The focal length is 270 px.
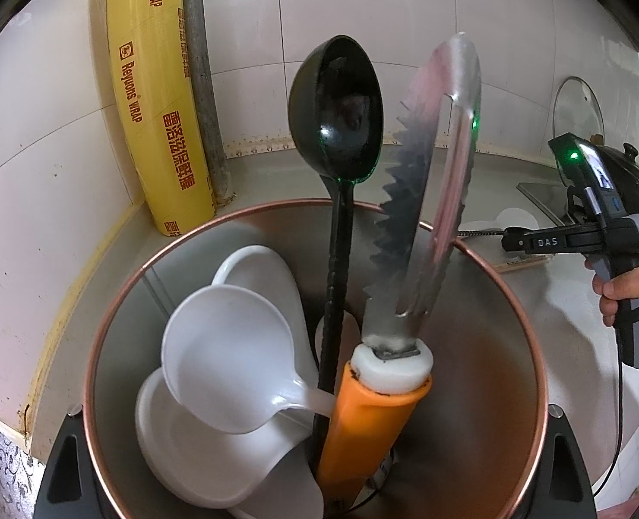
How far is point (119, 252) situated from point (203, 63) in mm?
242

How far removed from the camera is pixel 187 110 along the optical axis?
0.228 meters

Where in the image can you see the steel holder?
[508, 345]

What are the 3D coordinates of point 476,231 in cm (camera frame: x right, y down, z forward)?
(19.9, -3.8, 29.1)

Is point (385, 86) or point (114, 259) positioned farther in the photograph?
point (385, 86)

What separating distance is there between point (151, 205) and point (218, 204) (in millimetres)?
102

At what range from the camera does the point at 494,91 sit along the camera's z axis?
35.2 centimetres

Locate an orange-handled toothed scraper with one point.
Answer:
(405, 220)

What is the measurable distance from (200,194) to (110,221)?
0.115m

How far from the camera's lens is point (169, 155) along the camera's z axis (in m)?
0.235

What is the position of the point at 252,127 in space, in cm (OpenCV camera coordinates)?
(-10.8, -22.1, 38.6)

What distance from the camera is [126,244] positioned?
9.54 inches

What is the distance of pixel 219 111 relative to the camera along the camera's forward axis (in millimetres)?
358

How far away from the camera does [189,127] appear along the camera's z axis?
241 millimetres

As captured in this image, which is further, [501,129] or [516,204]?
[501,129]

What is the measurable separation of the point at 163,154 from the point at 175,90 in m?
0.072

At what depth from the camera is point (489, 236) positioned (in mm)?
288

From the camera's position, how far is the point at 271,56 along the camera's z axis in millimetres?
311

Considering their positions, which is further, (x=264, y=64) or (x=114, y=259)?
(x=264, y=64)
